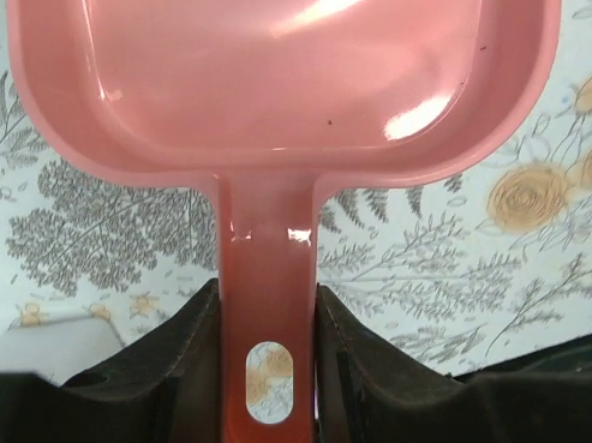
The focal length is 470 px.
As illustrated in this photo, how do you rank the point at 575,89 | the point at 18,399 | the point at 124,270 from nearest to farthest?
1. the point at 18,399
2. the point at 575,89
3. the point at 124,270

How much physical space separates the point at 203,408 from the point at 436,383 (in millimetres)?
44

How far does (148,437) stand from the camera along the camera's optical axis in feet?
0.165

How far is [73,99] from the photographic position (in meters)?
0.134

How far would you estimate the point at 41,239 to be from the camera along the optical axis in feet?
0.852

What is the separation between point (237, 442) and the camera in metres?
0.125

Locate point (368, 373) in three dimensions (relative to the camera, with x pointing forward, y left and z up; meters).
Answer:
(0.077, -0.012, -0.025)

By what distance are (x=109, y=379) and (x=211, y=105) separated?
9.4 centimetres

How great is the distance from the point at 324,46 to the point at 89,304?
0.224m

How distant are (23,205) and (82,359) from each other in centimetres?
9.2

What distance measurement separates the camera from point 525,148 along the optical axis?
0.774ft

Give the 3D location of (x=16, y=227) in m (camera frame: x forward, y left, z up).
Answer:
(0.255, 0.157, -0.003)

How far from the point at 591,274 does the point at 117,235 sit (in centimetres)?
27.1

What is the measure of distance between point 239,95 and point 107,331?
0.690ft

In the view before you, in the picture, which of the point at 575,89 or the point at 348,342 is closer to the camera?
the point at 348,342

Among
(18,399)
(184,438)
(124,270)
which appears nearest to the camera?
(18,399)

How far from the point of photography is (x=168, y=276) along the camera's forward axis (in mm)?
273

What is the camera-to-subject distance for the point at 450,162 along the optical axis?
113 millimetres

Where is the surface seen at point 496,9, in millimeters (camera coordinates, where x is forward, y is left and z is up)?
(130, -54, 57)

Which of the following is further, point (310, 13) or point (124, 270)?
point (124, 270)

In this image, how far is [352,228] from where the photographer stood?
258mm

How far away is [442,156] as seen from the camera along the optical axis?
0.388 ft

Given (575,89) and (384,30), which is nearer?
(384,30)
